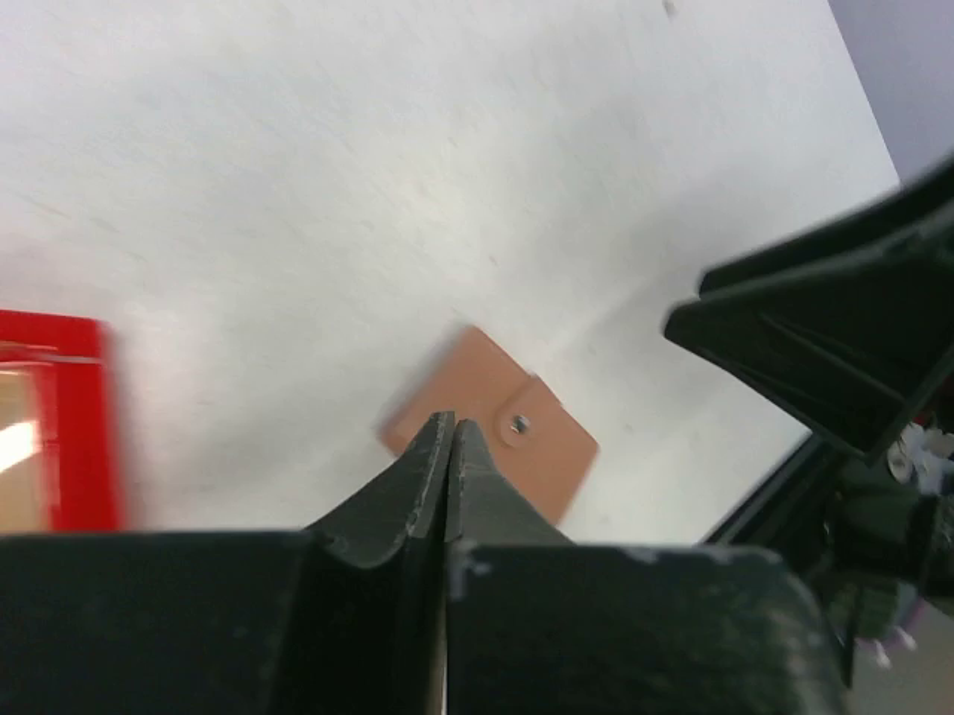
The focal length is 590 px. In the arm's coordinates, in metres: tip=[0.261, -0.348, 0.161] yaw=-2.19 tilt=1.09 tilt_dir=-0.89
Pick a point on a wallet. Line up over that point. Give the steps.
Wallet: pixel (541, 447)
Where the gripper would land: (330, 436)
Gap right in the image ~ 0.106 m
Gap up in the image ~ -0.004 m
Image right, in the arm's axes = (cos(yaw), sin(yaw)) = (cos(-2.19), sin(-2.19)) = (-0.580, -0.814)
Image up, in the arm's axes = (-sin(yaw), cos(yaw)) = (0.814, -0.580)
Move = gap right * image right + gap up * image up = 0.106 * (-0.580, -0.814) + (-0.004) * (0.814, -0.580) = (-0.065, -0.084) m
New position = tip + move = (0.261, -0.348) + (-0.065, -0.084) = (0.196, -0.432) m
Length of the move = sqrt((-0.065)**2 + (-0.084)**2) = 0.106 m
Already lined up (within 0.02 m)? 0.106 >= 0.02, so no
